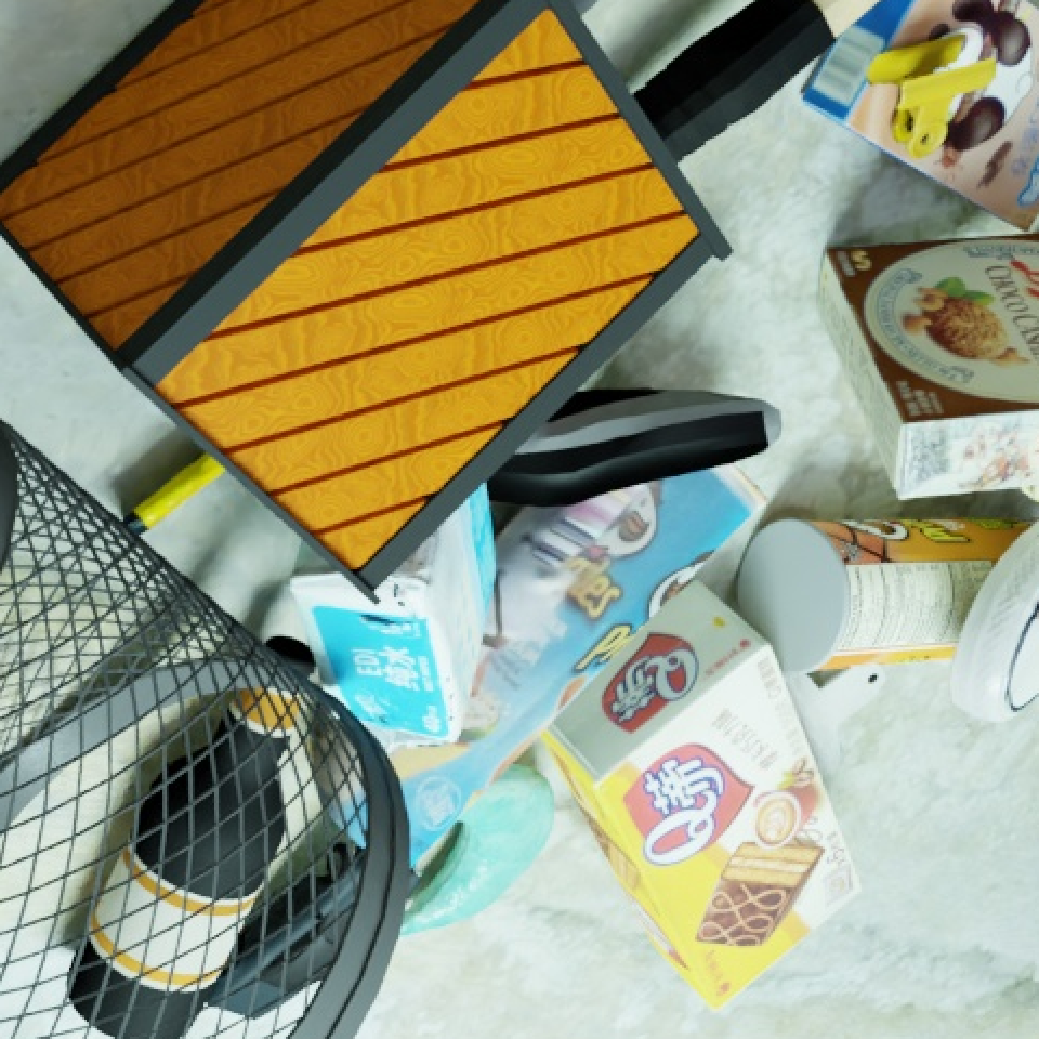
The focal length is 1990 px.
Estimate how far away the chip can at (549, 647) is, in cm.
86.7
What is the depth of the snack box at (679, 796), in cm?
101.5
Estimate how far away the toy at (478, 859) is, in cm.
94.4
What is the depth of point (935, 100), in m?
0.811
